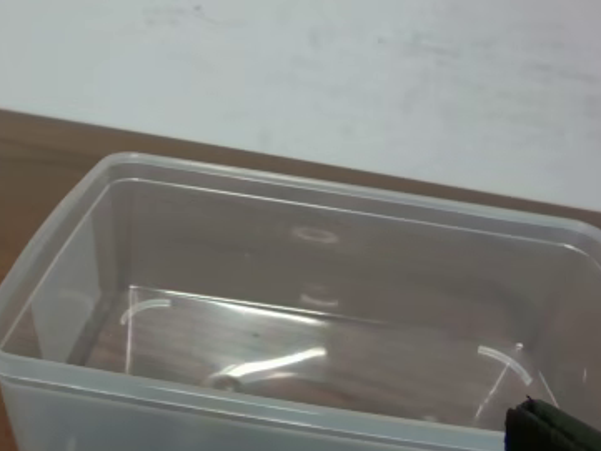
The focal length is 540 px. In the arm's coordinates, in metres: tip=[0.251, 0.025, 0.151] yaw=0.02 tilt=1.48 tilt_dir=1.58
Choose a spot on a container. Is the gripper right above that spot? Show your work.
Container: pixel (268, 338)
Going straight down, the gripper lands: below the picture
Error right in the picture ≈ 0.037 m
Error up in the picture ≈ 0.212 m
Picture right, in the arm's axes = (cos(yaw), sin(yaw)) = (cos(0.02), sin(0.02)) = (1.000, 0.020)
Picture up, in the arm's axes = (-sin(yaw), cos(yaw)) = (-0.020, 1.000)
Move = error right · picture right + error up · picture up = 0.037 · (1.000, 0.020) + 0.212 · (-0.020, 1.000) = (0.033, 0.213) m
Goal = tip + move = (0.251, 0.025) + (0.033, 0.213) = (0.284, 0.238) m
Distance to move = √(0.033² + 0.213²) = 0.216 m
Lined up (within 0.02 m)? 0.216 ≥ 0.02, so no
